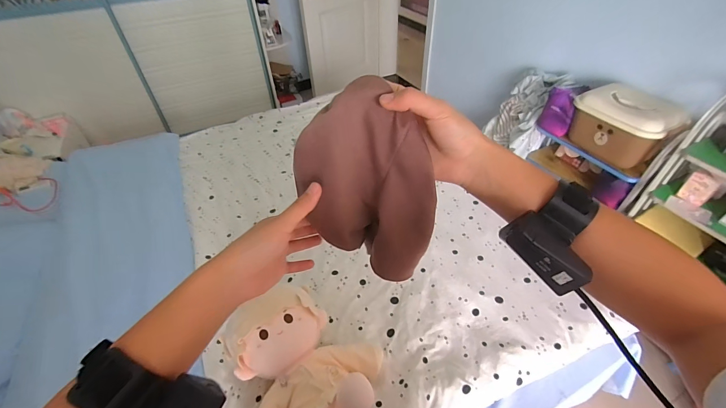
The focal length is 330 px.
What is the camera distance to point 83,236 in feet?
3.666

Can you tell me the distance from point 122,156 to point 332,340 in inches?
52.87

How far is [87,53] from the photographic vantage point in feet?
5.741

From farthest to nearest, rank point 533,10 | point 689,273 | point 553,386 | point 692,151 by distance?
point 533,10, point 692,151, point 553,386, point 689,273

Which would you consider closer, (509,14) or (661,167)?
(661,167)

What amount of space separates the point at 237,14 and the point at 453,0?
4.468ft

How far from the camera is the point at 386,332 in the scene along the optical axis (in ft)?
3.050

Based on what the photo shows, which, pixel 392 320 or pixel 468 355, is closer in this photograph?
pixel 468 355

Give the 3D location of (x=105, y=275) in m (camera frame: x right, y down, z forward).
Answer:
(-0.833, 0.231, 1.070)

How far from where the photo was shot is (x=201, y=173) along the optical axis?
1.466m

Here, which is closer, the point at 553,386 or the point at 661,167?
the point at 553,386

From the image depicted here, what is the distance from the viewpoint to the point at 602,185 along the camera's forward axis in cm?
144.4

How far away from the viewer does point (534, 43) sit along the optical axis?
1887 mm

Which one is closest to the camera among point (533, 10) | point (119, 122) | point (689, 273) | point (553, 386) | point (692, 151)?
point (689, 273)

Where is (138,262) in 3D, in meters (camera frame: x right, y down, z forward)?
(-0.769, 0.202, 1.128)

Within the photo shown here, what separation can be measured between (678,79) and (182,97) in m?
2.559

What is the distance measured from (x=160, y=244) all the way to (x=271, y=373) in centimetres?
70.2

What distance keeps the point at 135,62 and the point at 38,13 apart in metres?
0.412

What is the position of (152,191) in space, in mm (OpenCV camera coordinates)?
(-859, -50, 1348)

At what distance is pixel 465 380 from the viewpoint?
2.656 ft

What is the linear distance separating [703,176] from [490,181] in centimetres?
132.5

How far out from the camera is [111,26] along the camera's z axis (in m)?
1.739

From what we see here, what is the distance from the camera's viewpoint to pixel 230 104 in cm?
232.1
